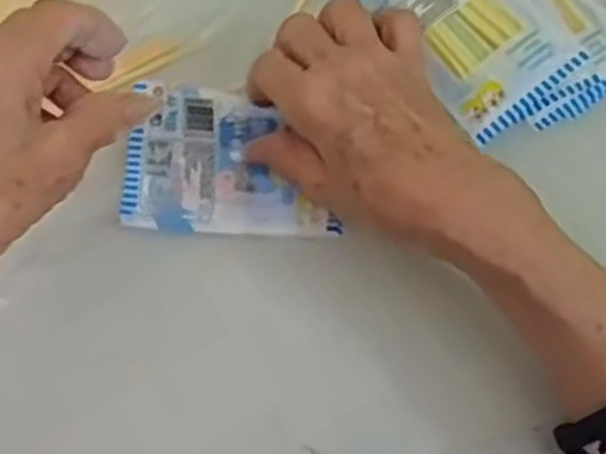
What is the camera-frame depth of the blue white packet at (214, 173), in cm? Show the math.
Edge pixels: (119, 210), (341, 225)
Physical span across the line of sight ≈ 10.9 cm
Span in pixels = sqrt((341 - 119)^2 + (225 - 210)^2) = 223 px
Focal length ≈ 820 px
Depth = focal length * physical span / span in pixels = 820 * 10.9 / 223 = 40.1 cm
